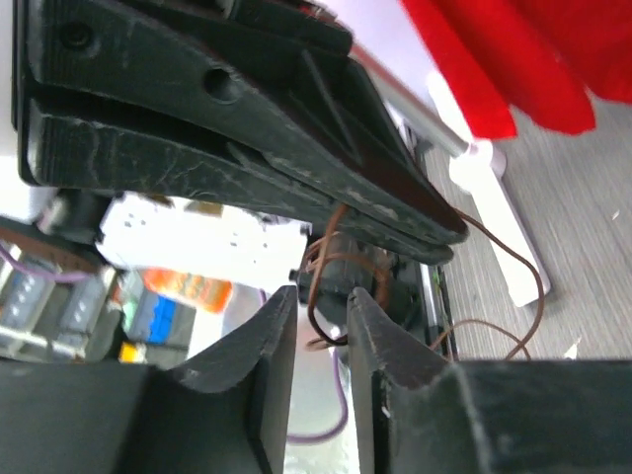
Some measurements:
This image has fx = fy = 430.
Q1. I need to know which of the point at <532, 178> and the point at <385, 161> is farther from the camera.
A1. point at <532, 178>

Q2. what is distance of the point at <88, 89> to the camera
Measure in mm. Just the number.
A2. 107

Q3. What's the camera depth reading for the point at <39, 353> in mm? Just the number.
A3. 3139

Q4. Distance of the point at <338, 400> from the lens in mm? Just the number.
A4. 496

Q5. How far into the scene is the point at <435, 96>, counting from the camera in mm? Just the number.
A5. 589

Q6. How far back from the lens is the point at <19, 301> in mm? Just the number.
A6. 3165

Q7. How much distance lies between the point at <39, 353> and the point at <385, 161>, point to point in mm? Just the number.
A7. 3731

